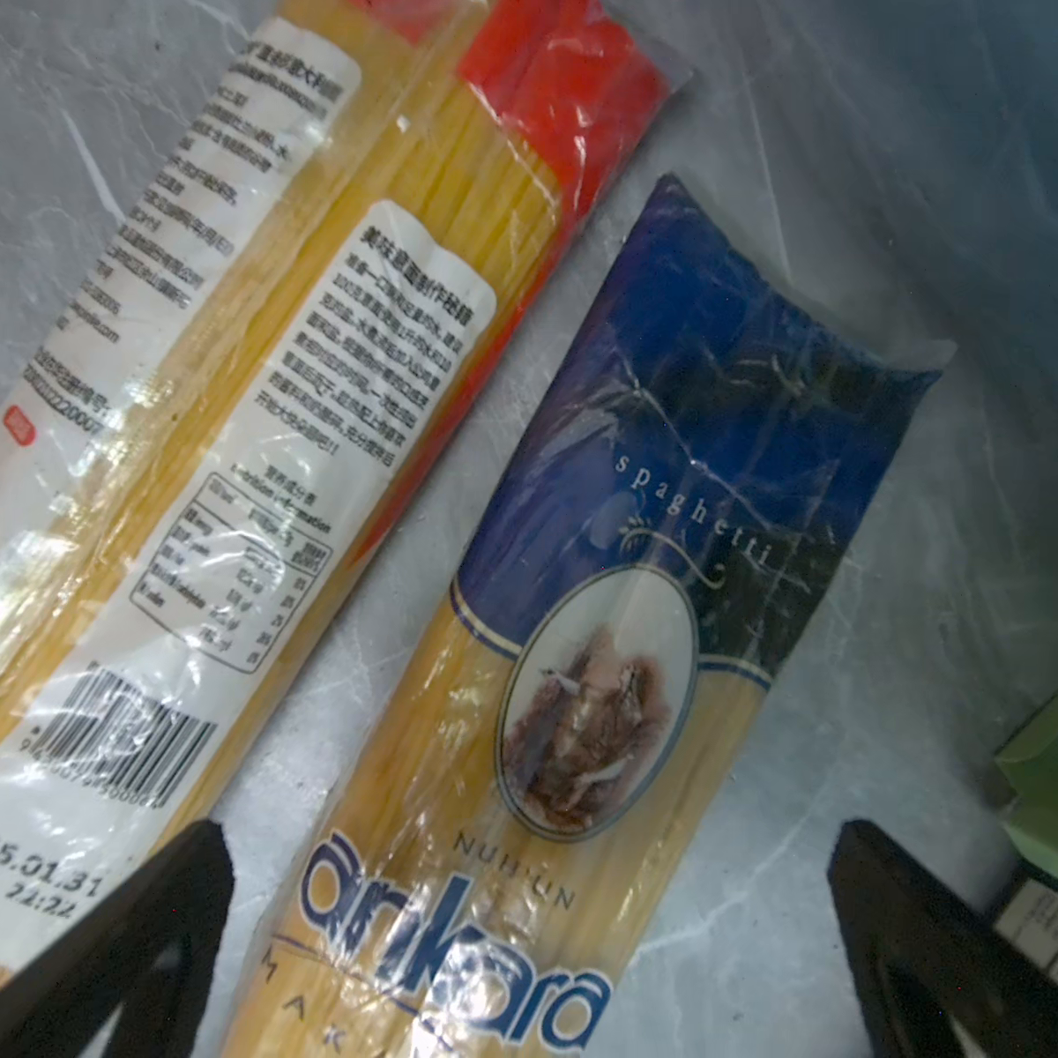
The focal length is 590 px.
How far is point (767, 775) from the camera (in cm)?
15.7
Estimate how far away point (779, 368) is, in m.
0.132
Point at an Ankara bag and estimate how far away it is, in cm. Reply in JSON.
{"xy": [538, 596], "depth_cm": 12.4}
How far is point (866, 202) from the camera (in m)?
0.163
